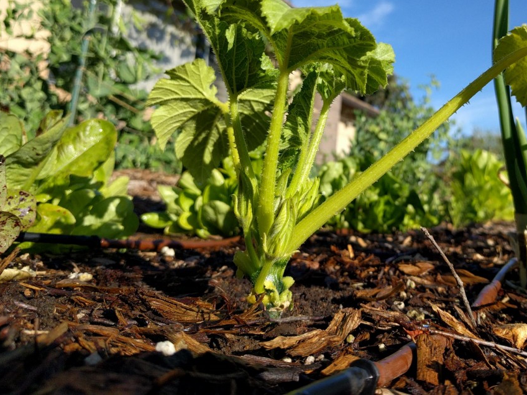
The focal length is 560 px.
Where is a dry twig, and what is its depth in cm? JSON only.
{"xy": [455, 277], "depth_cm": 42.7}
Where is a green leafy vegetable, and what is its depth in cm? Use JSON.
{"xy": [361, 69], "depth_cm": 37.4}
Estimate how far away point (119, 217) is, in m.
0.583
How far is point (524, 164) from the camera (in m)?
0.497
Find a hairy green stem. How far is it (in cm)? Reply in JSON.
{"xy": [271, 155], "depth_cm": 37.5}
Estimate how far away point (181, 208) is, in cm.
71.7
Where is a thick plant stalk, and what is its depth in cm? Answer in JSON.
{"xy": [510, 131], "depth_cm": 50.6}
